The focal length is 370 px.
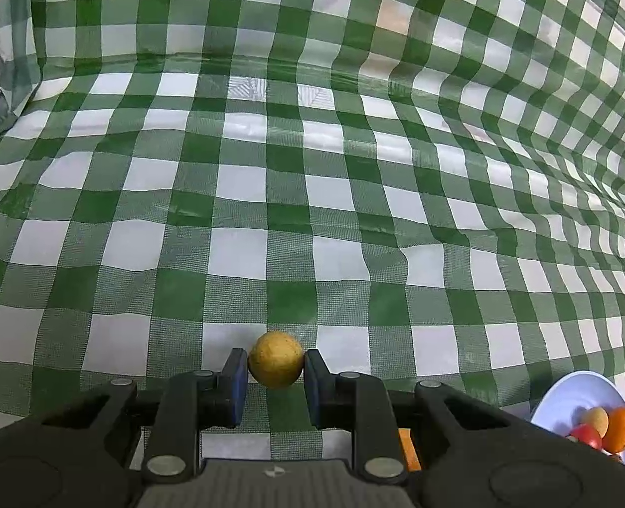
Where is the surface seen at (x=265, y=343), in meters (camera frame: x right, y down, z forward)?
(-0.018, 0.035, 0.141)

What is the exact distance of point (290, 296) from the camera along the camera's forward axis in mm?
203

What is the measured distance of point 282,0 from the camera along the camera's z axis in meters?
0.27

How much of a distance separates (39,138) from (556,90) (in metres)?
0.54

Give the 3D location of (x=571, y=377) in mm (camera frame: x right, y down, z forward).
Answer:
(184, 83, 202)

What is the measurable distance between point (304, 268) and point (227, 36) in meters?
0.22

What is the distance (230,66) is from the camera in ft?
0.98

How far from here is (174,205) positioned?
21.2 centimetres

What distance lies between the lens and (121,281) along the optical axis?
17.5cm

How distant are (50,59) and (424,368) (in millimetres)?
397

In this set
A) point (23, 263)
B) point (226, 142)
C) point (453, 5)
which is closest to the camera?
point (23, 263)

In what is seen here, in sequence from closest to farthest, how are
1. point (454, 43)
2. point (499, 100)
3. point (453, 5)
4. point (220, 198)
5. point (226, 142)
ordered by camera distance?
point (220, 198) → point (226, 142) → point (453, 5) → point (454, 43) → point (499, 100)

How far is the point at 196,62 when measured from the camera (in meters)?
0.29

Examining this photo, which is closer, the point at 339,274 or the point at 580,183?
the point at 339,274

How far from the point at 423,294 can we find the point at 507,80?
0.946ft

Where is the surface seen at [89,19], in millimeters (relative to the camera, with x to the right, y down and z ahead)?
(-186, -207, 230)

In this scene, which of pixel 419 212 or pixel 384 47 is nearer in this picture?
pixel 419 212

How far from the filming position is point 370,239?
24.1 centimetres

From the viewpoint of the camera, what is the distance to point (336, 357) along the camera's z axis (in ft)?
0.64

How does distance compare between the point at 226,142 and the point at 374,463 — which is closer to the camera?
the point at 374,463

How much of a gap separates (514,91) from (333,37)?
0.724 feet

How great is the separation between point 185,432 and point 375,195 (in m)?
0.23

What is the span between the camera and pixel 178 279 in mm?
187
